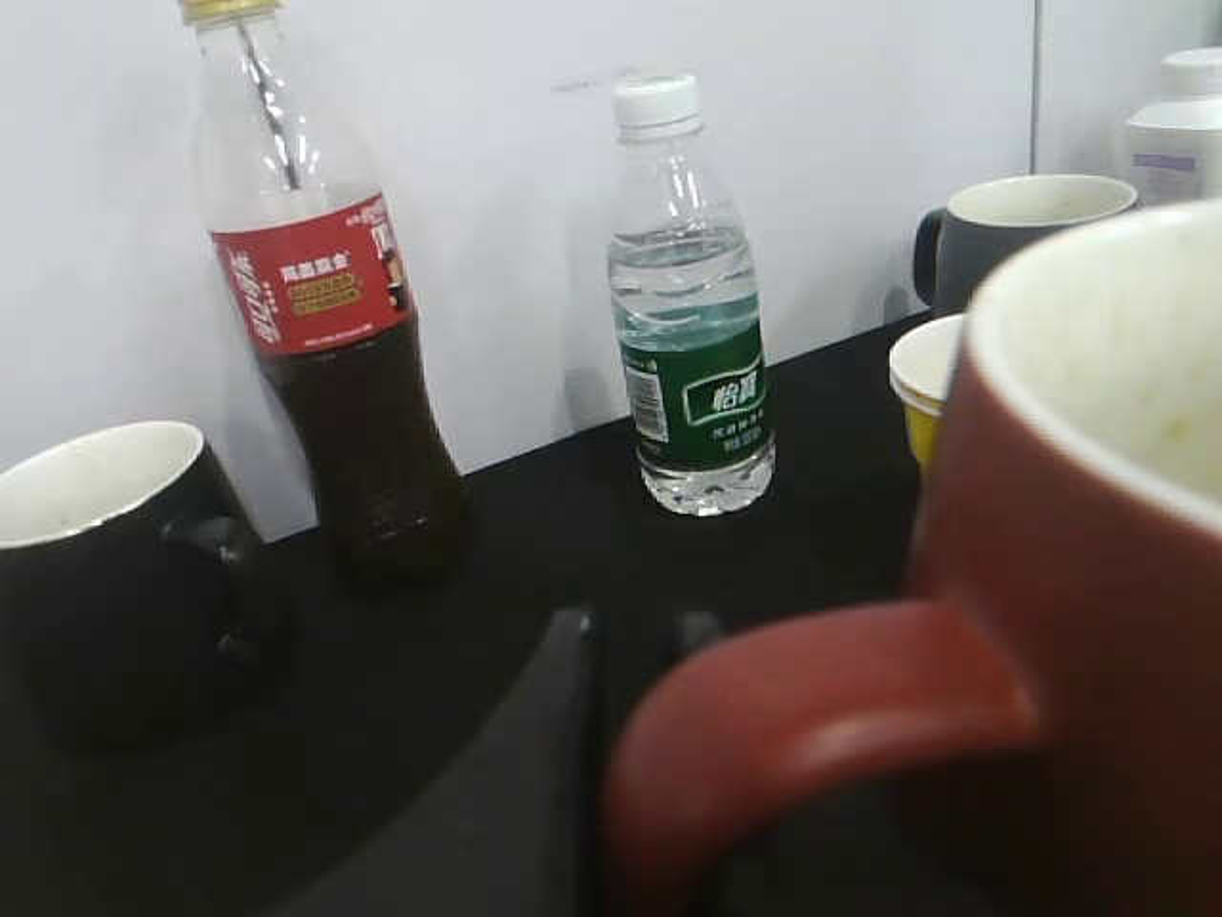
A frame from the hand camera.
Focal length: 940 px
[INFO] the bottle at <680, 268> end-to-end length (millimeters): 174
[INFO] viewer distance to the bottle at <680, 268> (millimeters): 355
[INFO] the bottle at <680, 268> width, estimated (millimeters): 56
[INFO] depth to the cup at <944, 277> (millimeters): 455
